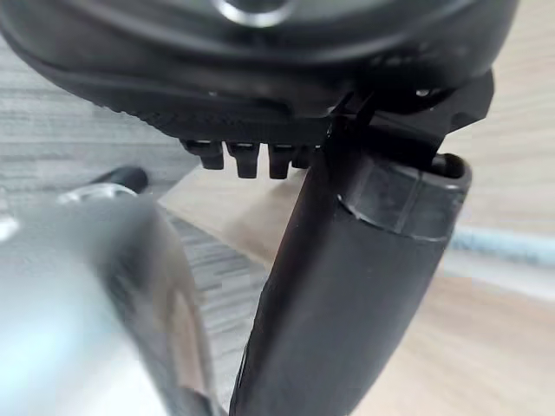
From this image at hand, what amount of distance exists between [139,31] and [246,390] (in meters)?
0.09

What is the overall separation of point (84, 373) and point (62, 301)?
0.04 metres

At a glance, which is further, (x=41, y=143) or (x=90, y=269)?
(x=41, y=143)

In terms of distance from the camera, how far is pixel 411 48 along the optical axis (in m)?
0.04

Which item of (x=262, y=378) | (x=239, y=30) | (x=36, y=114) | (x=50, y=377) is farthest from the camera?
(x=36, y=114)

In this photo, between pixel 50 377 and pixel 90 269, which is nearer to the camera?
pixel 50 377

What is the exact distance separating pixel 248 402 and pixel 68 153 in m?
0.65

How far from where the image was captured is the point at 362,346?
2.05 inches

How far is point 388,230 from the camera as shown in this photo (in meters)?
0.04

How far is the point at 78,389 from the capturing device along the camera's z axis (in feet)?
0.35

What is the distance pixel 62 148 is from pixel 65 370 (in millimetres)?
586

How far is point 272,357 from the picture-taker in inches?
2.38

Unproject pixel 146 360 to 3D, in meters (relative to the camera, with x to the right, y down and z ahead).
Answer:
(-0.065, 0.065, 0.120)

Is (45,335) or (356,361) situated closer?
(356,361)

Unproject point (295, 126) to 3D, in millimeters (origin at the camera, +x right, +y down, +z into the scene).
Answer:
(2, -25, 69)

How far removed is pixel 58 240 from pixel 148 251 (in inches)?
1.91

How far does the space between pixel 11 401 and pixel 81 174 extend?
1.879 ft

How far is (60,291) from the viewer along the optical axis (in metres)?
0.13

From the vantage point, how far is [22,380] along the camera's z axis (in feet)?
0.34

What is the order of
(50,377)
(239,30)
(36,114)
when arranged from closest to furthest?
(239,30), (50,377), (36,114)

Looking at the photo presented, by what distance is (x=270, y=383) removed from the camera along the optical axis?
0.208 feet

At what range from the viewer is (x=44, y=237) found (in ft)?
0.50

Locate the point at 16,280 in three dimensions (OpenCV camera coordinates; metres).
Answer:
(-0.138, 0.030, 0.131)
